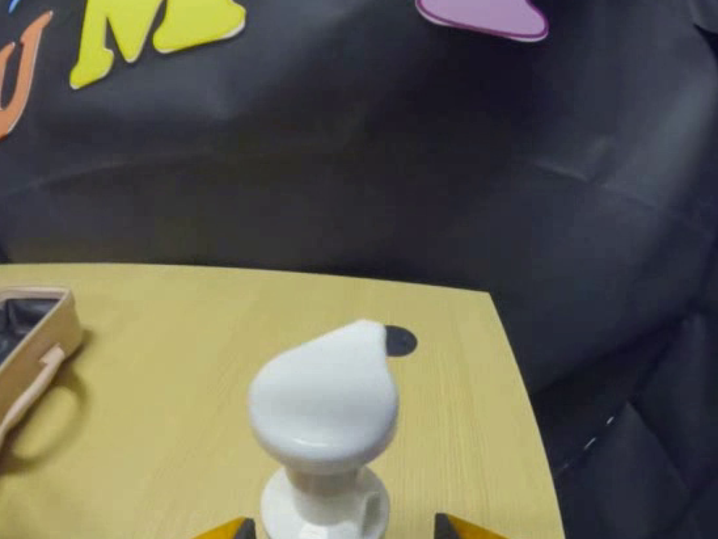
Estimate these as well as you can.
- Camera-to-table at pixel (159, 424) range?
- Approximately 0.312 m.
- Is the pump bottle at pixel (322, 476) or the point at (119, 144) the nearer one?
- The pump bottle at pixel (322, 476).
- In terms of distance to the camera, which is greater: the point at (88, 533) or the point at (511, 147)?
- The point at (511, 147).
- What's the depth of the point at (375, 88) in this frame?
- Approximately 0.444 m.
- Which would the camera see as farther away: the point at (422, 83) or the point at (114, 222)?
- The point at (114, 222).
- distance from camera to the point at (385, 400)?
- Approximately 0.095 m.
